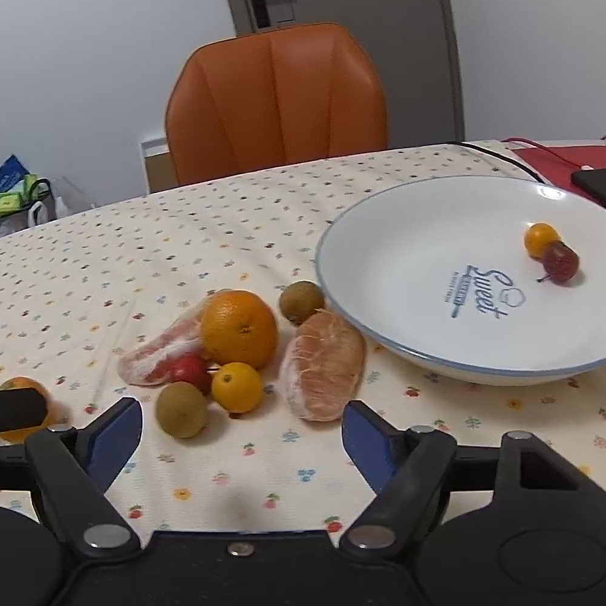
The estimated distance from the kiwi at pixel (179, 408) to the small orange fruit at pixel (239, 329) is 5cm.
Measured from the camera, the closer of the white plate and the kiwi at pixel (179, 408) is the kiwi.
